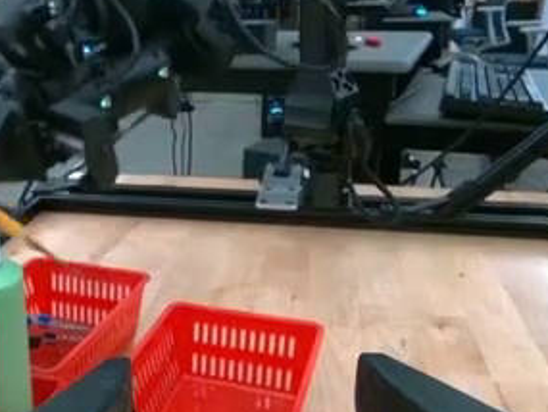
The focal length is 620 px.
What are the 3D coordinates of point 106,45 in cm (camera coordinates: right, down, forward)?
(-12.3, -11.7, 45.4)

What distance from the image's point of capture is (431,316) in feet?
1.84

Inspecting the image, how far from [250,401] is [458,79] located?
2.890ft

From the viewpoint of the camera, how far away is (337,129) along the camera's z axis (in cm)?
73.3

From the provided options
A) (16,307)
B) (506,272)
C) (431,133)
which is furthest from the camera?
(431,133)

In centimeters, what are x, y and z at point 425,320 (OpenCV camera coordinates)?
(12.8, 9.9, 55.3)

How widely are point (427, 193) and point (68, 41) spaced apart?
0.54m

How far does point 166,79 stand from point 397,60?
2.383ft

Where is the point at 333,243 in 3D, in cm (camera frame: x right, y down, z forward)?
(6.4, 4.3, 71.0)

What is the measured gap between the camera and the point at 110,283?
494 mm

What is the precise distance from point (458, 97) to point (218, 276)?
57.8cm

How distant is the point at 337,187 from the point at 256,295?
22.5 centimetres

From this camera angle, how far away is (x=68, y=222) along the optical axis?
743 mm

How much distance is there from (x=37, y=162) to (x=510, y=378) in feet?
1.23

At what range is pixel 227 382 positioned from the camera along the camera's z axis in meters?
0.44

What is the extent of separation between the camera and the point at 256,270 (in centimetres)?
63.5

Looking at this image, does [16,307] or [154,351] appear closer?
[16,307]

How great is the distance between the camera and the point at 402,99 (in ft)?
3.81

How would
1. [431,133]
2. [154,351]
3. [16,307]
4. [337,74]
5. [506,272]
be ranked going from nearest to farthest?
[16,307], [154,351], [506,272], [337,74], [431,133]

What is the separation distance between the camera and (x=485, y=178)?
746mm

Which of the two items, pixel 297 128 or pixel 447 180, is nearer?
pixel 297 128

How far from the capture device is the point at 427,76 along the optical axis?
1.34 metres

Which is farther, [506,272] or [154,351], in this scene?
[506,272]
